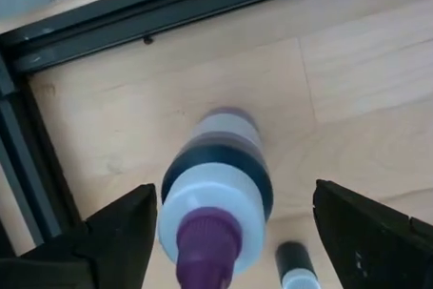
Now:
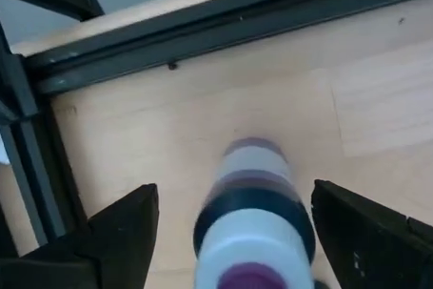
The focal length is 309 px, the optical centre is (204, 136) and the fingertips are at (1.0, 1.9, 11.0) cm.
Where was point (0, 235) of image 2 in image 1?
out of view
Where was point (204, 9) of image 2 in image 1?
out of view
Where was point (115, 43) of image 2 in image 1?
[88, 19]
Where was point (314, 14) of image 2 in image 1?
out of view
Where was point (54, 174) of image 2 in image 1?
[36, 152]
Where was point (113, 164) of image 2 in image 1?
[95, 140]
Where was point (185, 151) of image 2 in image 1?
[163, 124]
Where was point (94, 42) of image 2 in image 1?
[67, 19]
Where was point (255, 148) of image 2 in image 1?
[225, 115]
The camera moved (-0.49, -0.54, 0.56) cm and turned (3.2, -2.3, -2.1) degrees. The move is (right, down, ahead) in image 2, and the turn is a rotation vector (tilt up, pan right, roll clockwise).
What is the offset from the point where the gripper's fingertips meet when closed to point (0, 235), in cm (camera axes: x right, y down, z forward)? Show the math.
Same point in image 1: out of view, so can't triangulate
Depth by eye: about 18.0 cm
Right of the camera = (x - centre x) * depth / focal length = (0 - 204) * 18.0 / 309 = -11.9 cm
Down from the camera = (y - centre y) * depth / focal length = (235 - 136) * 18.0 / 309 = 5.8 cm
From the fingertips = (right, down, depth) - fingertips = (-11.9, 5.8, 18.0) - (1.0, 1.9, 11.0) = (-12.9, 3.9, 7.0) cm
Is that point where the fingertips would close? no
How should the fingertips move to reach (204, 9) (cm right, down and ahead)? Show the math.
Same point in image 1: out of view, so can't triangulate
Depth by eye: about 13.1 cm
Right of the camera = (x - centre x) * depth / focal length = (204 - 204) * 13.1 / 309 = 0.0 cm
Down from the camera = (y - centre y) * depth / focal length = (9 - 136) * 13.1 / 309 = -5.4 cm
From the fingertips = (right, down, depth) - fingertips = (0.0, -5.4, 13.1) - (1.0, 1.9, 11.0) = (-1.0, -7.3, 2.1) cm
Is that point where the fingertips would close? no
